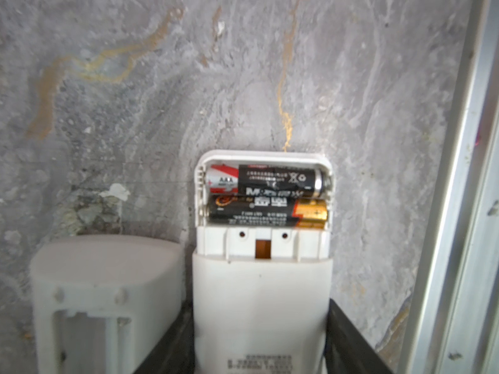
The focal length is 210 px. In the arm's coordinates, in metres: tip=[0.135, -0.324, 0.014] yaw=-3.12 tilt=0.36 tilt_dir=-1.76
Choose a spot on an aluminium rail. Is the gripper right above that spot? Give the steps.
Aluminium rail: pixel (484, 194)
Spot straight below the gripper: (257, 314)
Error right in the picture ≈ 0.115 m
Error up in the picture ≈ 0.049 m
Picture right, in the arm's axes = (cos(yaw), sin(yaw)) = (cos(-3.12), sin(-3.12)) = (-1.000, -0.022)
Picture up, in the arm's axes = (-sin(yaw), cos(yaw)) = (0.022, -1.000)
Move = error right * picture right + error up * picture up = 0.115 * (-1.000, -0.022) + 0.049 * (0.022, -1.000) = (-0.114, -0.052) m
New position = tip + move = (0.135, -0.324) + (-0.114, -0.052) = (0.021, -0.376) m
Length of the move = sqrt((-0.114)^2 + (-0.052)^2) = 0.125 m
Lined up (within 0.02 m)? 0.125 >= 0.02, so no
